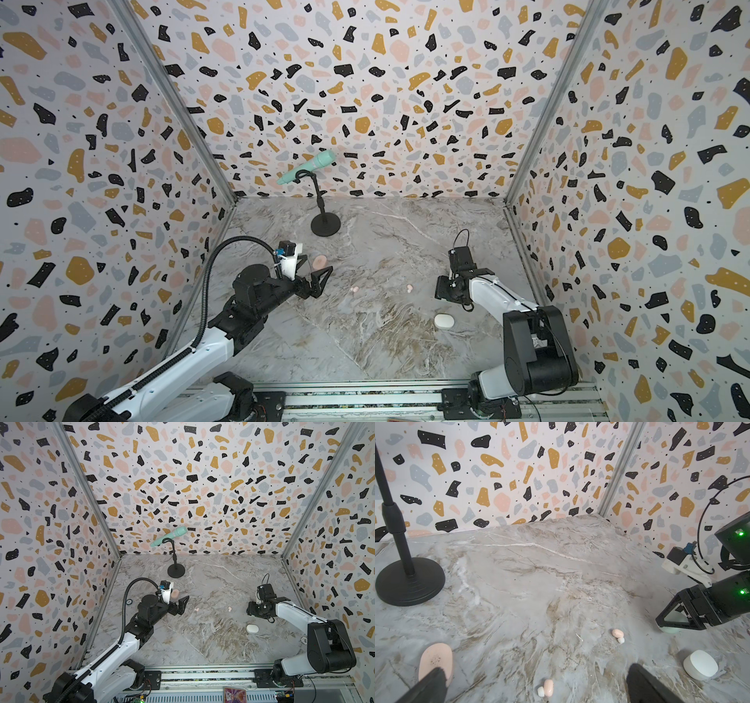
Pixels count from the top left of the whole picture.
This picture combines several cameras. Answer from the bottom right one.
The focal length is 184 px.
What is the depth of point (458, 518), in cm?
53.0
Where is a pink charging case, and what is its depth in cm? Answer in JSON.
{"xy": [435, 660], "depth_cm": 25.2}
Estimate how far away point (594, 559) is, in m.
0.56
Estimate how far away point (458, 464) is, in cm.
44.9
